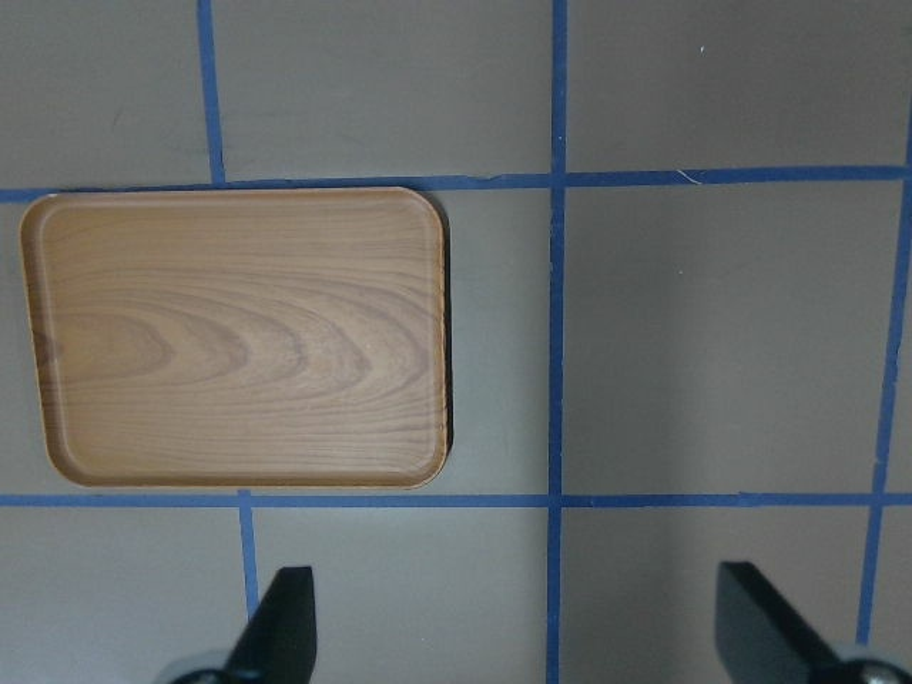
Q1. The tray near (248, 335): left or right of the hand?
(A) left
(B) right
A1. (A)

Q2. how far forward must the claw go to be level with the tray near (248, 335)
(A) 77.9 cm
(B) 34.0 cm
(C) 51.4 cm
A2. (B)

